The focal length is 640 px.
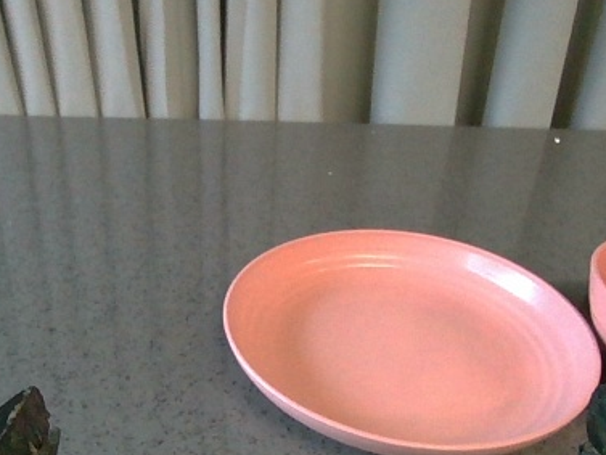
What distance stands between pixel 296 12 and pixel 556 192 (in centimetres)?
32.0

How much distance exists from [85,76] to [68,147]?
0.111m

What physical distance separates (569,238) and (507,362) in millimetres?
197

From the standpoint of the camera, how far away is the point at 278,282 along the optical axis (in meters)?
0.391

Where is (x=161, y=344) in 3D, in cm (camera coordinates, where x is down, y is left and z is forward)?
(6.7, 8.0, 35.7)

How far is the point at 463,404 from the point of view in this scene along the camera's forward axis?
12.75 inches

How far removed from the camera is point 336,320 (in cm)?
37.9

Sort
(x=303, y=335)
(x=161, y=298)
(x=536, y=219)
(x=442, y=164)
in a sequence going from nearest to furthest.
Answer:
(x=303, y=335)
(x=161, y=298)
(x=536, y=219)
(x=442, y=164)

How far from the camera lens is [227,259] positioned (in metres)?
0.449

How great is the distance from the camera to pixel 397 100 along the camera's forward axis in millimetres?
751

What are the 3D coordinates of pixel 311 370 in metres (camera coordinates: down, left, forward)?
(0.076, -0.004, 0.338)

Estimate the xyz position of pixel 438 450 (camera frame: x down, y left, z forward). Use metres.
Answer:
(0.092, -0.056, 0.265)

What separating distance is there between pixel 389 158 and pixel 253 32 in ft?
0.661

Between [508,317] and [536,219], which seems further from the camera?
[536,219]

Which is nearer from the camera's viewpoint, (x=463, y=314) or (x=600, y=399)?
(x=600, y=399)

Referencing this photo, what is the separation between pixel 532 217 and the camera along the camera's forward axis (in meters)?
0.544

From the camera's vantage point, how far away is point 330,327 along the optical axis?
373 mm

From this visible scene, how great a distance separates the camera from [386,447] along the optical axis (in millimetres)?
269

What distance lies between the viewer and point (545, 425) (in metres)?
0.295

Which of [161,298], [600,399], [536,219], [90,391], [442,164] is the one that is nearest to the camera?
[600,399]

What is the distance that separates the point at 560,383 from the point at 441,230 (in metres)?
0.204

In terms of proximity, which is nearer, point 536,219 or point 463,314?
point 463,314

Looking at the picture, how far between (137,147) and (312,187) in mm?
196
